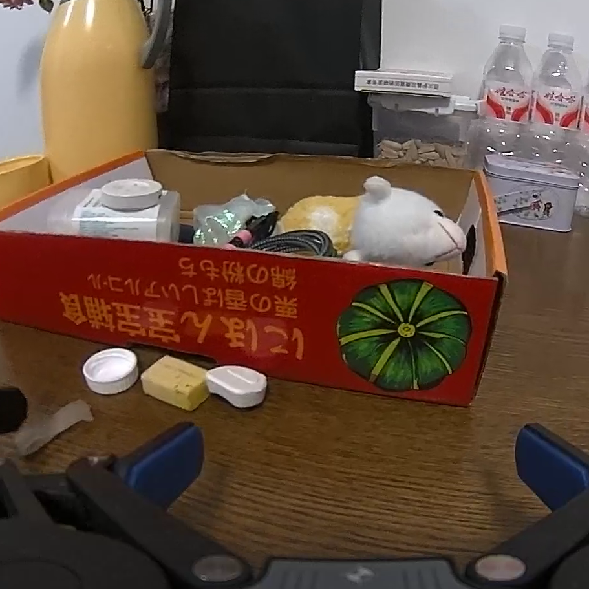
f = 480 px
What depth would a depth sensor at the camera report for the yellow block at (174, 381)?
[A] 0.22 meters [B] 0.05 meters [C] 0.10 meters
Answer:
A
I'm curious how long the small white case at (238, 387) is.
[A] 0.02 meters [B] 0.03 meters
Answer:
B
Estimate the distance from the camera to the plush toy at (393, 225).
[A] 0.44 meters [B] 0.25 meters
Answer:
B
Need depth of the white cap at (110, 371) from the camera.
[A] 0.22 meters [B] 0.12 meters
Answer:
A
